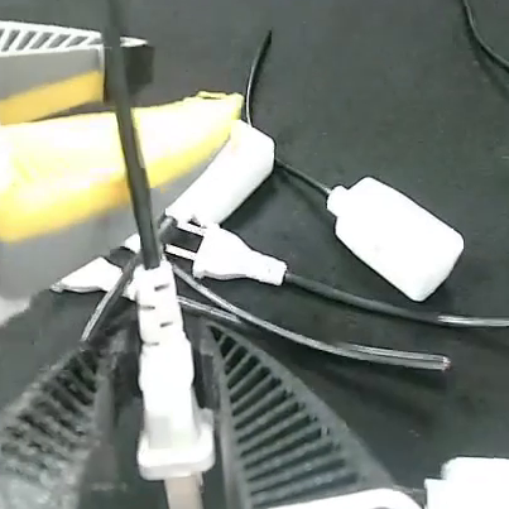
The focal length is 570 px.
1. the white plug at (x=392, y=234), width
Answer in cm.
I'd put it at 3.1 centimeters.
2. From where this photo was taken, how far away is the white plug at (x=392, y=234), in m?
It's roughly 0.224 meters from the lens.
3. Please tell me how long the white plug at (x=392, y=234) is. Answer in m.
around 0.058 meters
